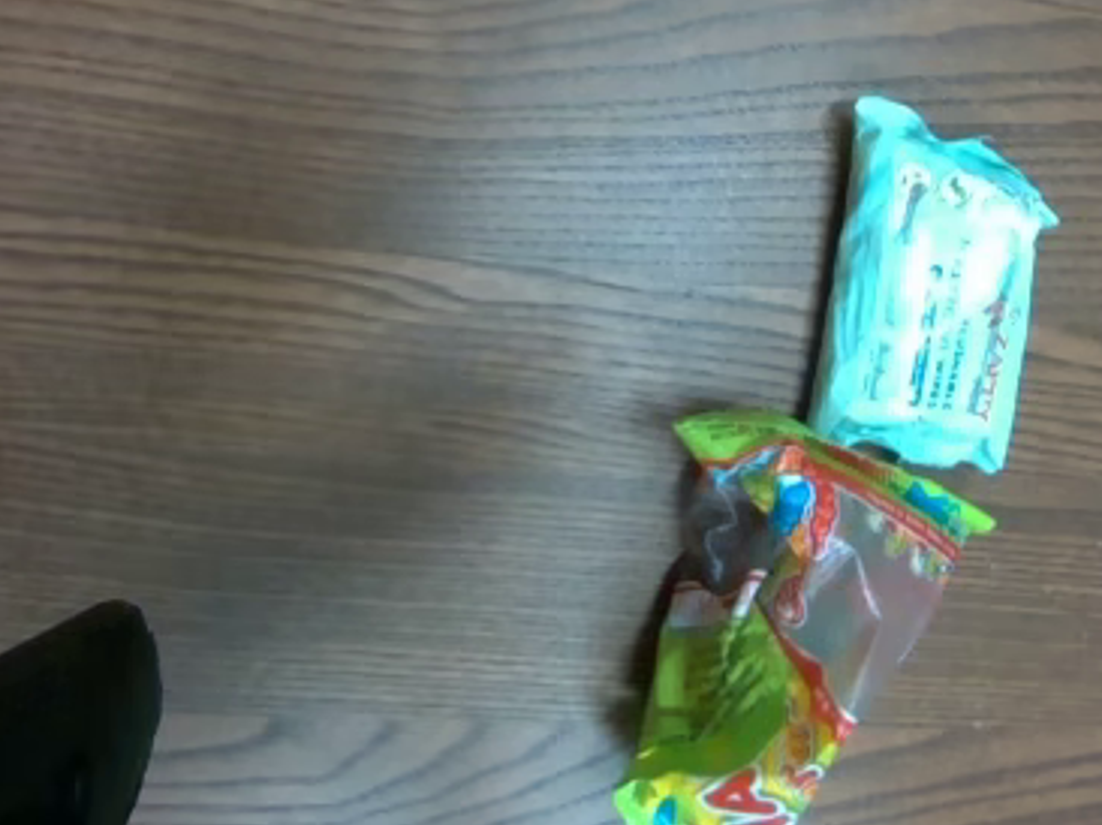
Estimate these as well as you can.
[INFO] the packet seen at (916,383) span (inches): 4.5
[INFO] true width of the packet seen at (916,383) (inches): 2.7
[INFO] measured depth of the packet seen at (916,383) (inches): 13.4
